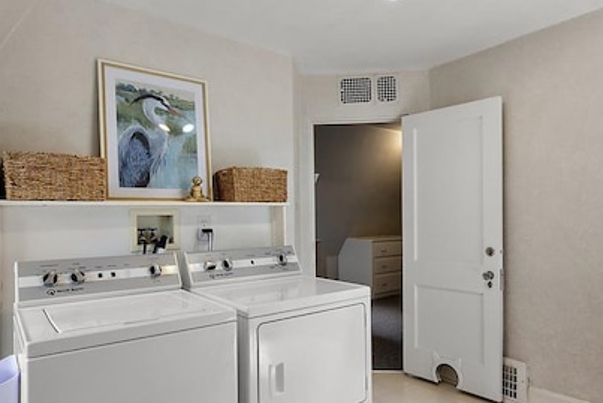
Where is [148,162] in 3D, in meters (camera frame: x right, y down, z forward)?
(-0.78, -0.20, 2.29)

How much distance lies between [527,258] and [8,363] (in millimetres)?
2704

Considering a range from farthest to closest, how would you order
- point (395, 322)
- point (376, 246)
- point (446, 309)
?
point (376, 246)
point (395, 322)
point (446, 309)

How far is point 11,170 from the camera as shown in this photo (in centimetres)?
177

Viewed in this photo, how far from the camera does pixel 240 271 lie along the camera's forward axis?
7.59 ft

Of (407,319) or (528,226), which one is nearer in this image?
(528,226)

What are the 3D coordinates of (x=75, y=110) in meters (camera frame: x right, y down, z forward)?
(-1.07, -0.43, 2.15)

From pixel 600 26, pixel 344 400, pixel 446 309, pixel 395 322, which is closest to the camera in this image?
pixel 344 400

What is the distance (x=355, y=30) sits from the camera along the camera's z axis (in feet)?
8.59

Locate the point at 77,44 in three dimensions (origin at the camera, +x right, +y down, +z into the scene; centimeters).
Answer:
(-107, -75, 217)

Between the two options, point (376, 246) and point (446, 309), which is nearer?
point (446, 309)

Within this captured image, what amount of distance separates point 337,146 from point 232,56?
2477mm

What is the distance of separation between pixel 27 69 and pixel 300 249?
1.92 metres

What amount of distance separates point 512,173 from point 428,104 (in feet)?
2.88

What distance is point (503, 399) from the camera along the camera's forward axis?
8.87ft

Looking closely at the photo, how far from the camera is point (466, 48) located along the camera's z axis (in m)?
2.91

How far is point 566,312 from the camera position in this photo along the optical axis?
8.00 ft

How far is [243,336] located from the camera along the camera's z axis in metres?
1.68

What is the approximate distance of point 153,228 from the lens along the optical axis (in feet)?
7.53

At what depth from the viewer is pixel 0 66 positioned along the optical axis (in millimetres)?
1977

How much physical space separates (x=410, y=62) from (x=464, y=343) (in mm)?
2023

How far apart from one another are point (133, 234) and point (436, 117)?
211 centimetres

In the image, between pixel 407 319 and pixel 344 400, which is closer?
pixel 344 400
